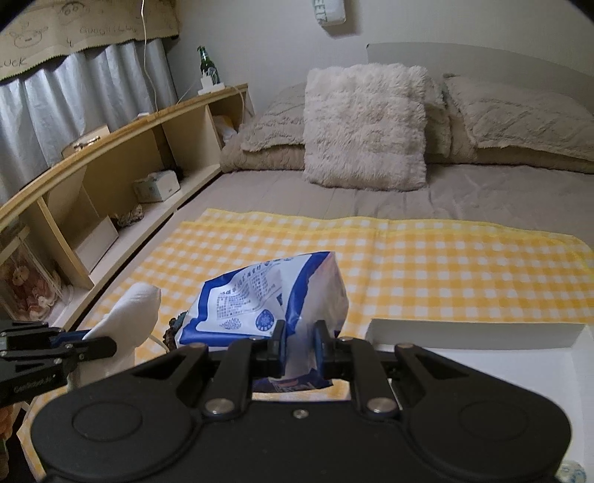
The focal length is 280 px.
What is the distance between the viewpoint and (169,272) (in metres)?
0.54

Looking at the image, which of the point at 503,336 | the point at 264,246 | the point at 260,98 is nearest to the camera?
the point at 503,336

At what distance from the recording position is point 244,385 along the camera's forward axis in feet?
0.21

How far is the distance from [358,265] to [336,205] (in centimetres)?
23.7

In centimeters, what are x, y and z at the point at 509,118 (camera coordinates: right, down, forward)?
(63.9, -43.3, 59.6)

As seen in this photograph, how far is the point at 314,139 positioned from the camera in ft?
2.41

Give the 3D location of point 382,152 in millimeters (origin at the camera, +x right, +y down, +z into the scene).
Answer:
(197, -264, 639)

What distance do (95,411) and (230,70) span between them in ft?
4.57

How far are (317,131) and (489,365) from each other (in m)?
0.69

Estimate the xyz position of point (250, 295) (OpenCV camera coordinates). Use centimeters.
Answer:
(-2.8, 2.0, 14.3)

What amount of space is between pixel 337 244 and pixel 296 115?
1.713 feet

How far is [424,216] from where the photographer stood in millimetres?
549

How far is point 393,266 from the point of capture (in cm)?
46.0

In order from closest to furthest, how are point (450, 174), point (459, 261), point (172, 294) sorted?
point (459, 261) < point (172, 294) < point (450, 174)

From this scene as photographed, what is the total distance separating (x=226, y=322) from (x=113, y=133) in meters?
0.67

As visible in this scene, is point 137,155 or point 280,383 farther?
point 137,155

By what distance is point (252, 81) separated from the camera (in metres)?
1.07

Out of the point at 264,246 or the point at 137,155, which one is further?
the point at 137,155

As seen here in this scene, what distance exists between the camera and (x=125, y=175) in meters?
0.80

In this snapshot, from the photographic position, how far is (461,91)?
721 mm

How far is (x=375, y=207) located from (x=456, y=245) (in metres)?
0.22

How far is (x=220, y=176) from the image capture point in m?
0.98

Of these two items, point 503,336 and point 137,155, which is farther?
point 137,155
